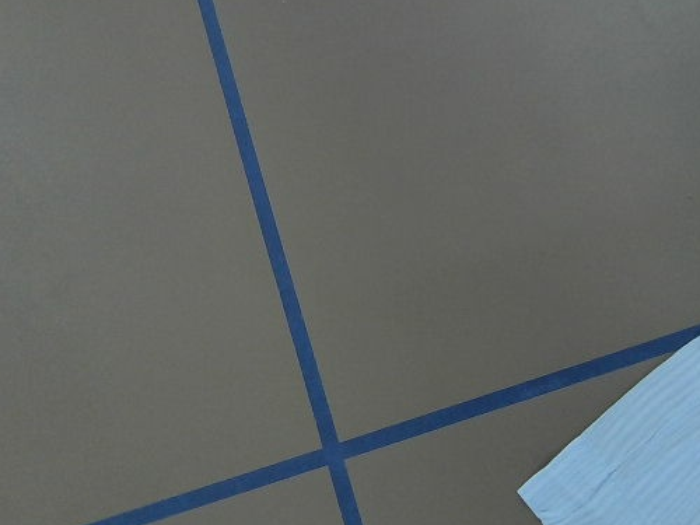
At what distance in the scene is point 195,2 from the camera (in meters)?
0.450

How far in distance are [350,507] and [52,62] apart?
351 millimetres

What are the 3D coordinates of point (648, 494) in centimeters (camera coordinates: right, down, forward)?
(16.8, 13.1, 36.2)

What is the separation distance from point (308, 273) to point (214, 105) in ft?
0.429

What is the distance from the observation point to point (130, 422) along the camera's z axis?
397mm

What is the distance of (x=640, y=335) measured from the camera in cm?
38.0

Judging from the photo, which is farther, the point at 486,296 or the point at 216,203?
the point at 216,203

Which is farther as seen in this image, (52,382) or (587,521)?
(52,382)

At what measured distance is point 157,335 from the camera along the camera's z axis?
406 millimetres

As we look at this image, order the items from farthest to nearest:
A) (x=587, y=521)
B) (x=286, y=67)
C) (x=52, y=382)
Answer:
(x=286, y=67) > (x=52, y=382) > (x=587, y=521)

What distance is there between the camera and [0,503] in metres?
0.395

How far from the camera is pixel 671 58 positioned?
1.350 ft

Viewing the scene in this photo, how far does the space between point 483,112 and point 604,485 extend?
235 millimetres

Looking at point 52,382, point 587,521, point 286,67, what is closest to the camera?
point 587,521

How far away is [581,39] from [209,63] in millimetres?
249

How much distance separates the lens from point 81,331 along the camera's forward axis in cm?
41.1

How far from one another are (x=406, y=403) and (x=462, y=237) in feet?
0.349

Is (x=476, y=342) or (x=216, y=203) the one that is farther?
(x=216, y=203)

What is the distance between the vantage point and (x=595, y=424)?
0.372 m

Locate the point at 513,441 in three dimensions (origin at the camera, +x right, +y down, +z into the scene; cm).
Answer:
(9.4, 10.3, 37.5)

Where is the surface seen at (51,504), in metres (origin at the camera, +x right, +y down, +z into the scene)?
(-0.174, 0.141, 0.392)

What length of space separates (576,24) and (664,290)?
0.602 feet

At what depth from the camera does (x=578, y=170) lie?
40.3 cm
